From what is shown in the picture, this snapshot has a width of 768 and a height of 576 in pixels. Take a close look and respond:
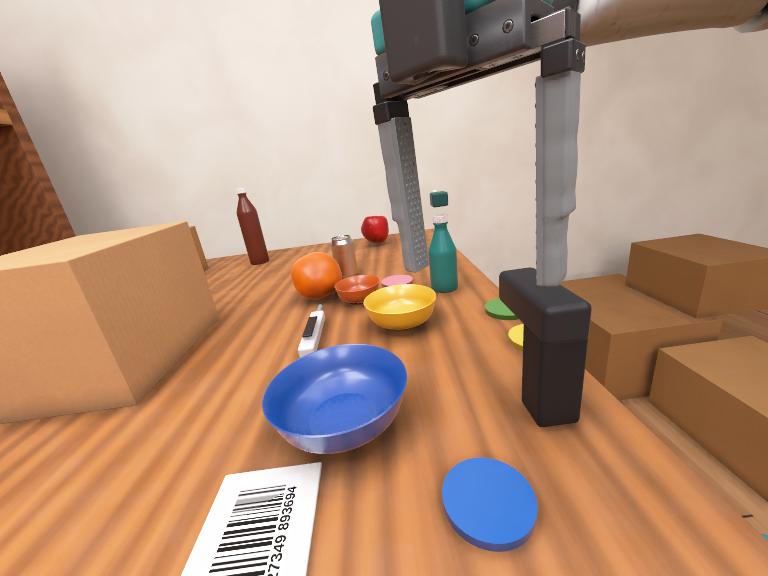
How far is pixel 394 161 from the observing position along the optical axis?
0.21 meters

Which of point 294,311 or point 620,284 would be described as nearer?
point 294,311

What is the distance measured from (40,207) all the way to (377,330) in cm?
157.2

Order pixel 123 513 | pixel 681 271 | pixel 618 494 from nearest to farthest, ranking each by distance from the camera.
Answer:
1. pixel 618 494
2. pixel 123 513
3. pixel 681 271

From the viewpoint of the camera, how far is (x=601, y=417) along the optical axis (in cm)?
39.1

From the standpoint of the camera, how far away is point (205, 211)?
1780mm

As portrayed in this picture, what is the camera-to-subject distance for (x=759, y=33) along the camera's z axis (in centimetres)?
162.3

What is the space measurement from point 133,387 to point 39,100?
1911 millimetres

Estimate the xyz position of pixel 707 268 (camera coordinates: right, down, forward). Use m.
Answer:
(1.316, -0.079, 1.358)

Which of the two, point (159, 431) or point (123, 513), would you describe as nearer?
point (123, 513)

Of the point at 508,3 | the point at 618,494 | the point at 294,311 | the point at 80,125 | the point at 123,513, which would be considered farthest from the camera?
the point at 80,125

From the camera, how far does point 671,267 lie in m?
1.52

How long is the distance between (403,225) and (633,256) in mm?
1994

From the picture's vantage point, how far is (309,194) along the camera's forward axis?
1778 millimetres

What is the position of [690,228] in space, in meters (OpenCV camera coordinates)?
(1.797, -0.349, 1.956)

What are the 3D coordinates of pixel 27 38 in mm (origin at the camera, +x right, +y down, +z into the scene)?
(-1583, -1108, 1482)

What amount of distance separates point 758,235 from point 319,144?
261.6cm

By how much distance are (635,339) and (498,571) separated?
1.52 meters

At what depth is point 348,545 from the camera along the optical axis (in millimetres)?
294

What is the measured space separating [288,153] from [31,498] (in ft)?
5.29

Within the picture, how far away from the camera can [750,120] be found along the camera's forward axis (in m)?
1.76

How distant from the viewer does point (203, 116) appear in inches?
63.94
